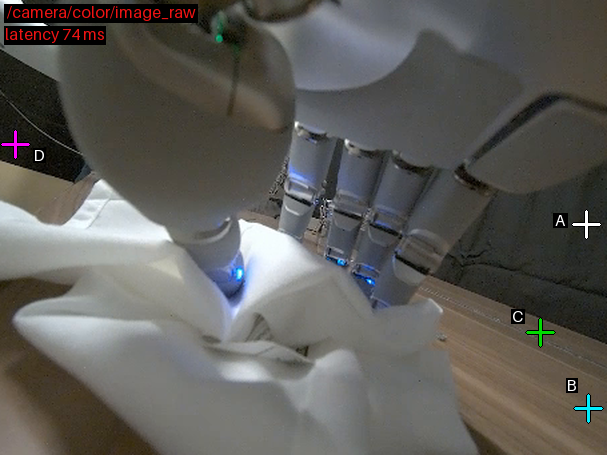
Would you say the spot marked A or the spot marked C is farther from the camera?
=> The spot marked A
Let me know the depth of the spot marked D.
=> 1664 mm
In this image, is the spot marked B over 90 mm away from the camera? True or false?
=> True
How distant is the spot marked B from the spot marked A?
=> 608 mm
